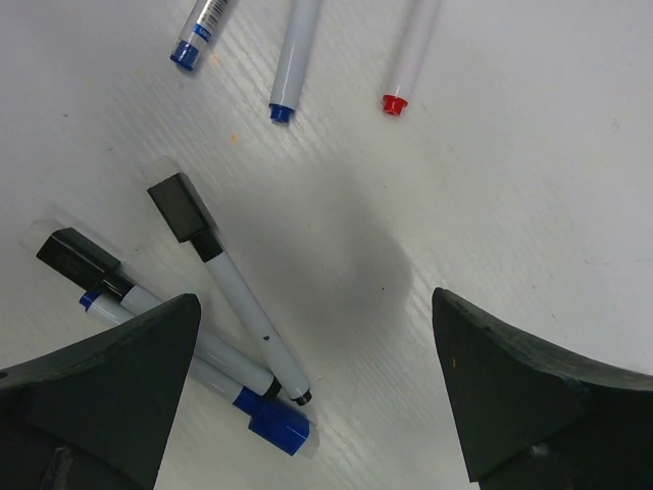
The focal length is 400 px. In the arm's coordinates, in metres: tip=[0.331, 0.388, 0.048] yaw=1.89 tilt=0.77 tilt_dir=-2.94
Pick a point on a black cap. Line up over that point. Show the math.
Black cap: at (176, 198)
Going straight down, the gripper lands at: (311, 290)
Gap right in the image ≈ -0.048 m
Gap up in the image ≈ 0.038 m
Image right, in the arm's axes = (cos(yaw), sin(yaw)) = (cos(1.89), sin(1.89)) = (-0.314, 0.949)
Image up, in the arm's axes = (-sin(yaw), cos(yaw)) = (-0.949, -0.314)
Move = gap right * image right + gap up * image up = -0.048 * (-0.314, 0.949) + 0.038 * (-0.949, -0.314) = (-0.021, -0.057) m
New position = tip + move = (0.331, 0.388) + (-0.021, -0.057) = (0.310, 0.331) m
Length of the move = sqrt((-0.021)^2 + (-0.057)^2) = 0.061 m
Lined up before moving (within 0.02 m)? 0.061 >= 0.02, so no
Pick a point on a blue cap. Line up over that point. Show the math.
Blue cap: at (280, 424)
Going straight down, the gripper lands at: (311, 290)
Gap right in the image ≈ -0.013 m
Gap up in the image ≈ -0.053 m
Image right, in the arm's axes = (cos(yaw), sin(yaw)) = (cos(1.89), sin(1.89)) = (-0.314, 0.949)
Image up, in the arm's axes = (-sin(yaw), cos(yaw)) = (-0.949, -0.314)
Move = gap right * image right + gap up * image up = -0.013 * (-0.314, 0.949) + (-0.053) * (-0.949, -0.314) = (0.054, 0.004) m
New position = tip + move = (0.331, 0.388) + (0.054, 0.004) = (0.385, 0.392) m
Length of the move = sqrt(0.054^2 + 0.004^2) = 0.054 m
Lined up before moving (within 0.02 m)? 0.054 >= 0.02, so no
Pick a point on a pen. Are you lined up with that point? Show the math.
Pen: at (300, 31)
Going straight down, the gripper lands at: (311, 290)
Gap right in the image ≈ -0.003 m
Gap up in the image ≈ 0.097 m
Image right, in the arm's axes = (cos(yaw), sin(yaw)) = (cos(1.89), sin(1.89)) = (-0.314, 0.949)
Image up, in the arm's axes = (-sin(yaw), cos(yaw)) = (-0.949, -0.314)
Move = gap right * image right + gap up * image up = -0.003 * (-0.314, 0.949) + 0.097 * (-0.949, -0.314) = (-0.091, -0.033) m
New position = tip + move = (0.331, 0.388) + (-0.091, -0.033) = (0.240, 0.355) m
Length of the move = sqrt((-0.091)^2 + (-0.033)^2) = 0.097 m
Lined up (within 0.02 m)? 0.097 >= 0.02, so no
